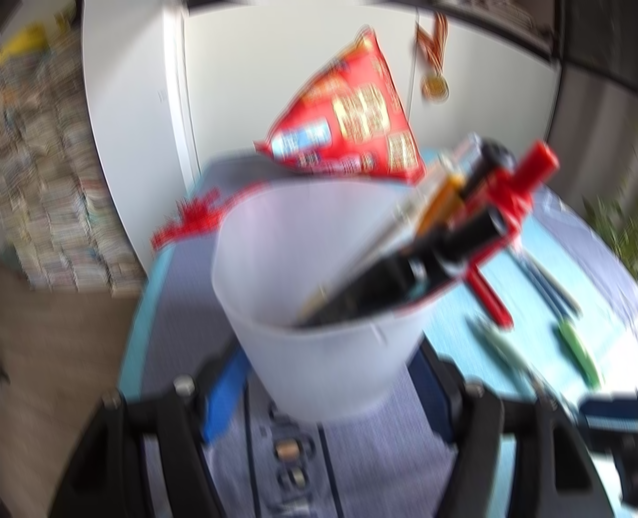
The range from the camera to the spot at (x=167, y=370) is 0.13m.
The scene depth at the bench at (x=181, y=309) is 0.17m.
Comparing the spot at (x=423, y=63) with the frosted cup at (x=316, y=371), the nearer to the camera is the frosted cup at (x=316, y=371).
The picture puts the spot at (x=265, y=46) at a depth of 0.44m.
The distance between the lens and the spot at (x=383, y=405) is 0.12m.
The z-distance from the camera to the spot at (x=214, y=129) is 0.55m.
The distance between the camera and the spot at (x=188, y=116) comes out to 0.52m.
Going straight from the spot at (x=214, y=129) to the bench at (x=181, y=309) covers 0.54m.
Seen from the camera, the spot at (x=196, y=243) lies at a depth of 0.22m.
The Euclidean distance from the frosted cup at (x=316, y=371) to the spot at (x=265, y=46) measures 0.62m.
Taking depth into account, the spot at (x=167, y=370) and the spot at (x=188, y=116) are 0.59m apart.
